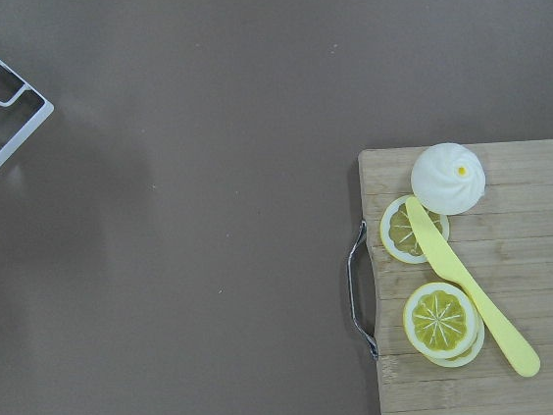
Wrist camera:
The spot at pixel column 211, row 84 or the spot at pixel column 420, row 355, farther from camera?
spot at pixel column 211, row 84
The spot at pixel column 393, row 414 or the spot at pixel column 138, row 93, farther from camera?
spot at pixel column 138, row 93
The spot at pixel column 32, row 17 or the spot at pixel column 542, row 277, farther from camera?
spot at pixel column 32, row 17
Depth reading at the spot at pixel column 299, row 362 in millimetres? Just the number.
379
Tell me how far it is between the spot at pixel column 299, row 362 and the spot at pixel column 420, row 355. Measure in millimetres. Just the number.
99
